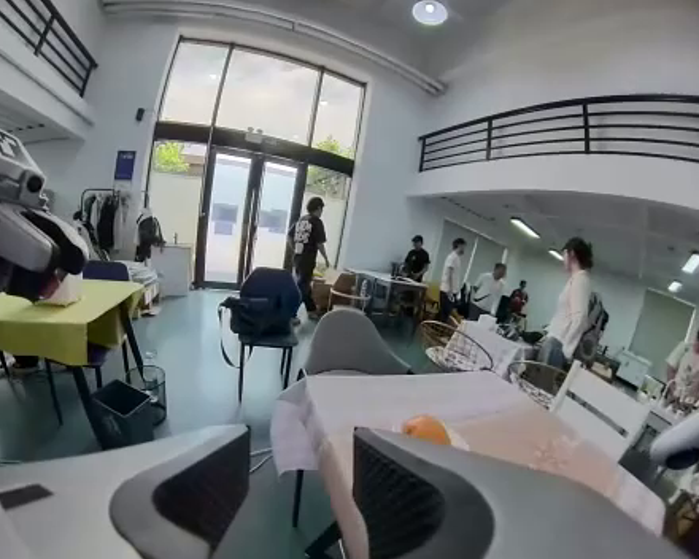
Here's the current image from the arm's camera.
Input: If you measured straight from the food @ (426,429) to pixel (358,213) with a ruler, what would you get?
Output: About 437.3 cm.
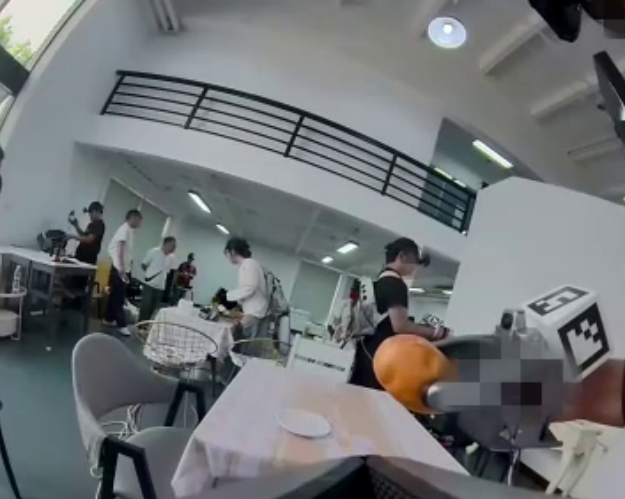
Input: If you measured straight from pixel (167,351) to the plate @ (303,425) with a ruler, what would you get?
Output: About 147.4 cm.
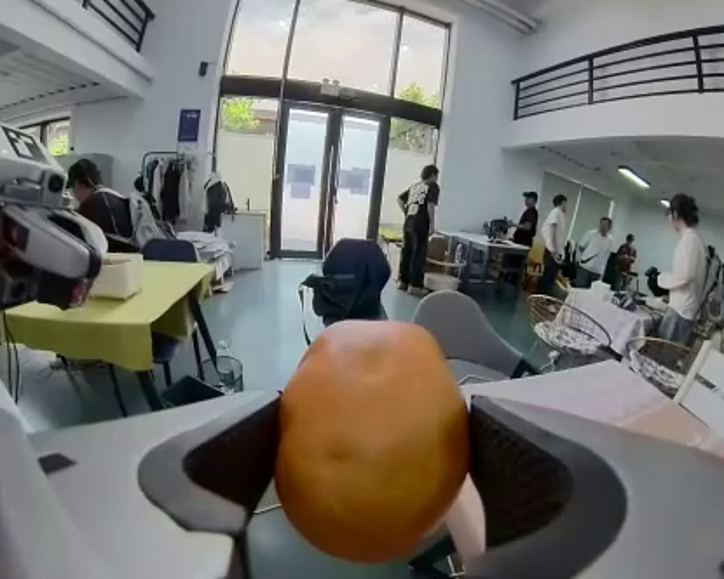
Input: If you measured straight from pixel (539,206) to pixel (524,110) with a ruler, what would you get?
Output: About 193.8 cm.
